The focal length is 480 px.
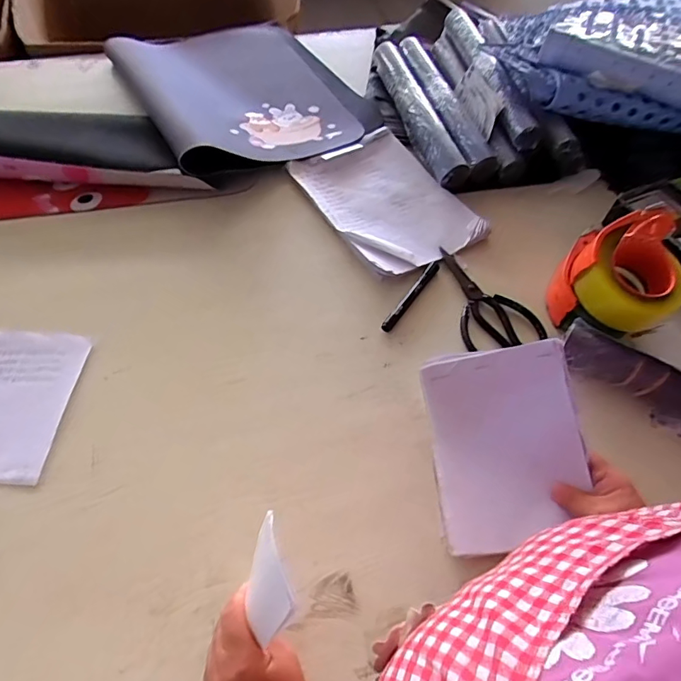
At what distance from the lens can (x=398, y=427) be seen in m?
0.573

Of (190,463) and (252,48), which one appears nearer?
(190,463)

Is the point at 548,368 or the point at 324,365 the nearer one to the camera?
the point at 548,368

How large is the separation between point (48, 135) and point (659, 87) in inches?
39.50

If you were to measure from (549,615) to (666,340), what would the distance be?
55.0 centimetres

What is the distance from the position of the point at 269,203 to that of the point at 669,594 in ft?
2.202

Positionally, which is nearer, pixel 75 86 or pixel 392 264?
pixel 392 264

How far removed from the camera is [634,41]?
3.228 feet

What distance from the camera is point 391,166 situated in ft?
2.686

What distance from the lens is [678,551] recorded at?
269 millimetres

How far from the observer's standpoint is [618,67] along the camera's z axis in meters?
0.790

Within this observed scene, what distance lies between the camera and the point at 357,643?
451mm

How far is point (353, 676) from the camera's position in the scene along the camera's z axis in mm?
437

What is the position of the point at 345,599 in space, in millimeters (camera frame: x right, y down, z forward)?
(5, 254, 472)

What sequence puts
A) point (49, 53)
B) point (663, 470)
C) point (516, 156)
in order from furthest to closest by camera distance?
1. point (49, 53)
2. point (516, 156)
3. point (663, 470)

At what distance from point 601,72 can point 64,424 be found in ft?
3.088

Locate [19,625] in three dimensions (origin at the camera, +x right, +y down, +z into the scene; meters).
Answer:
(-0.300, 0.267, 0.450)

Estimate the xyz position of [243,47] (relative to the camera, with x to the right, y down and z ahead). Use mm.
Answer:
(-198, -600, 987)

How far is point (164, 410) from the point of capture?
568mm

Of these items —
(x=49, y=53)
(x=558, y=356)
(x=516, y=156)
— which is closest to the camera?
(x=558, y=356)

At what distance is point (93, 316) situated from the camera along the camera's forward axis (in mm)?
639

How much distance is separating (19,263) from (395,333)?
53.3 cm

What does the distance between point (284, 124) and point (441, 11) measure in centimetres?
50.4
